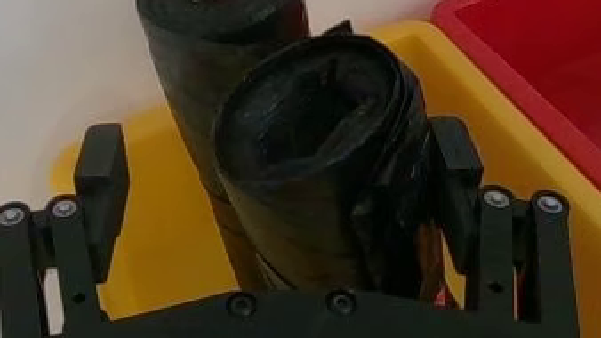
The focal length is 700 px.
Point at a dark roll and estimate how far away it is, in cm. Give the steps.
Location: (340, 93)
Edges: (225, 183), (427, 162)
Apparent size = sqrt((427 - 225)^2 + (183 - 162)^2) = 203 px
Physical size: about 4.5 cm
Depth = focal length * physical size / apparent size = 700 * 4.5 / 203 = 15.5 cm
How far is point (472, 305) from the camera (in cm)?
13.2
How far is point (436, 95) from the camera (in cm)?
31.8
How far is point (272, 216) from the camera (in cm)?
15.1
